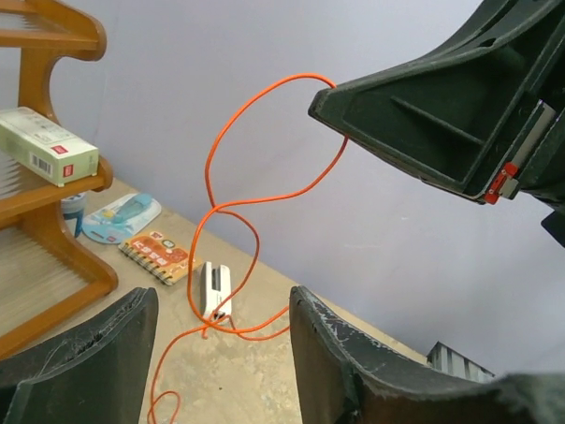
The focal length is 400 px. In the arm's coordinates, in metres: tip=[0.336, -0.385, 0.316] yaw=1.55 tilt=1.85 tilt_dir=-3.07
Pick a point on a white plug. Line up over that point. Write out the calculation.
White plug: pixel (215, 275)
Spot straight below the gripper: below the image
Gap right in the image ≈ 0.051 m
Gap up in the image ≈ 0.358 m
Image right, in the arm's axes = (cos(yaw), sin(yaw)) = (cos(1.55), sin(1.55)) = (0.021, 1.000)
Image up, in the arm's axes = (-sin(yaw), cos(yaw)) = (-1.000, 0.021)
Move = gap right * image right + gap up * image up = 0.051 * (0.021, 1.000) + 0.358 * (-1.000, 0.021) = (-0.357, 0.059) m
New position = tip + move = (0.336, -0.385) + (-0.357, 0.059) = (-0.021, -0.326) m
Length of the move = sqrt((-0.357)^2 + 0.059^2) = 0.362 m
Lined up before the move (within 0.02 m)? 0.362 >= 0.02, so no
